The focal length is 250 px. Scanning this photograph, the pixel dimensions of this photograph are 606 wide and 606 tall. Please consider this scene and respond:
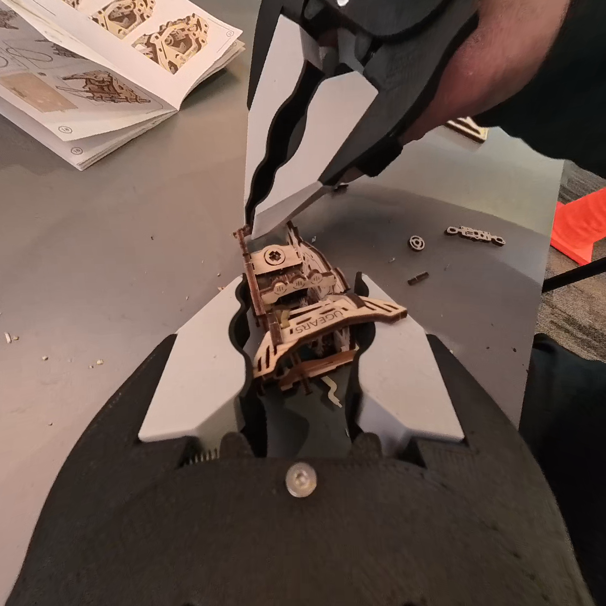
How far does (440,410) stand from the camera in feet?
0.21

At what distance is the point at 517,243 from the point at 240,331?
26.1 centimetres

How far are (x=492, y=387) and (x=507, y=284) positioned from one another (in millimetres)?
90

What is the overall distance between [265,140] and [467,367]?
0.19 metres

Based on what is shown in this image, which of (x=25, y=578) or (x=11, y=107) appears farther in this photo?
(x=11, y=107)

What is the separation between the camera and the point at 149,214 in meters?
0.17

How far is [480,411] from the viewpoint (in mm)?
66

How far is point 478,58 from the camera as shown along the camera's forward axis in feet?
0.37

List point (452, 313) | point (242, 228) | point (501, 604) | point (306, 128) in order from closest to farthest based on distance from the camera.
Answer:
1. point (501, 604)
2. point (306, 128)
3. point (242, 228)
4. point (452, 313)

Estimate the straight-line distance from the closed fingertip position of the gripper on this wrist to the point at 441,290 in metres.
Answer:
0.12

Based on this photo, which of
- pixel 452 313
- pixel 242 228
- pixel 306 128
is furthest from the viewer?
pixel 452 313

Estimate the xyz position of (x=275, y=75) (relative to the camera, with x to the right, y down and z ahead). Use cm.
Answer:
(-1.3, -10.8, 12.1)

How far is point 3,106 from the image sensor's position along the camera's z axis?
172 mm

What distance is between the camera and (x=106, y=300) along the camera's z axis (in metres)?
0.15

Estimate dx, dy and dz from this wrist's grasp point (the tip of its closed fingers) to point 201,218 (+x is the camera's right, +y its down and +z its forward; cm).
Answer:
(-7.0, -4.3, 2.4)

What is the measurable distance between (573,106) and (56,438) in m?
0.31

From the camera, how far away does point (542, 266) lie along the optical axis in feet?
0.74

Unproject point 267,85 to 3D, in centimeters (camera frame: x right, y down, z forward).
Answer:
(-1.7, -10.7, 12.5)

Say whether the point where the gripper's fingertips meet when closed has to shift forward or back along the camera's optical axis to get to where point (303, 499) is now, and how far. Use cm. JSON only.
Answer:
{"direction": "back", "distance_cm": 10.5}

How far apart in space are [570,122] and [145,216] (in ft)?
0.85

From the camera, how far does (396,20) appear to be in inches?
3.43

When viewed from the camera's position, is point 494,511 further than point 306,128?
No

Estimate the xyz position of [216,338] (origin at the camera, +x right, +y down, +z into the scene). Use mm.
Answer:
(-30, 12, 89)

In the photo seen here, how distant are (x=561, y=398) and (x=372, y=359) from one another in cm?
21.5

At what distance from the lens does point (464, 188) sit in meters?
0.24

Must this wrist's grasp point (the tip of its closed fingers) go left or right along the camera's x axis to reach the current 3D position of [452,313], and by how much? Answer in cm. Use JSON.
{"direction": "right", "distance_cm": 11.1}

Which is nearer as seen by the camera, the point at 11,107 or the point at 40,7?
the point at 11,107
